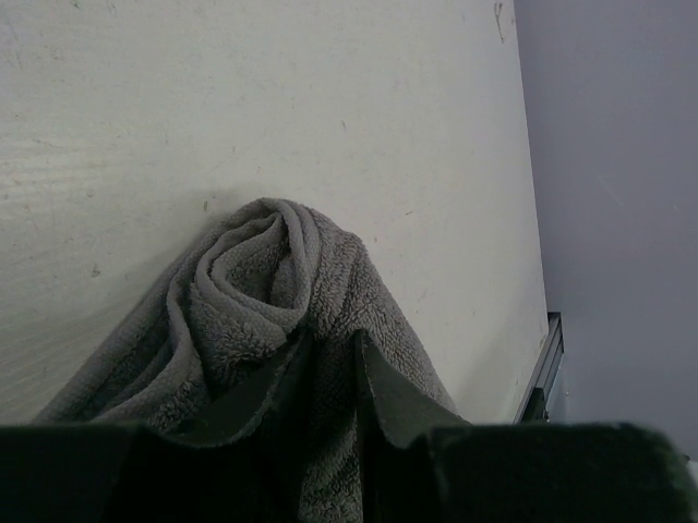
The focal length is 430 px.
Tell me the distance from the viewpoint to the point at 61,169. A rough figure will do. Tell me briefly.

It's roughly 11 centimetres from the lens.

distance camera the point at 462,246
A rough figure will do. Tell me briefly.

The depth is 36 centimetres.

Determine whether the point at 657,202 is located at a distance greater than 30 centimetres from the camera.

Yes

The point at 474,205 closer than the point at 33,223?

No

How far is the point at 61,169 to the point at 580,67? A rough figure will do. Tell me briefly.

Around 65 centimetres.

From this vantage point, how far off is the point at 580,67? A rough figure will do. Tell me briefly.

Roughly 58 centimetres.

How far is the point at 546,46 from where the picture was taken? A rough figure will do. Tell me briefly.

The depth is 59 centimetres.

